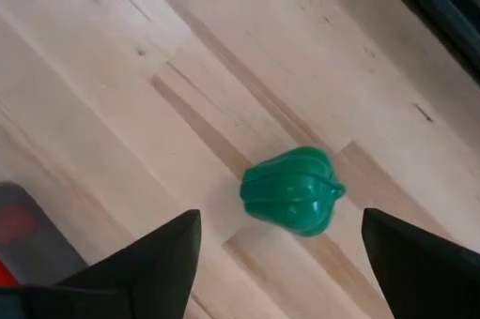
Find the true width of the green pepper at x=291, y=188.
Maybe 4.9 centimeters.
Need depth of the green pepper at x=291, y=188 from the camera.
Maybe 15.5 centimeters.
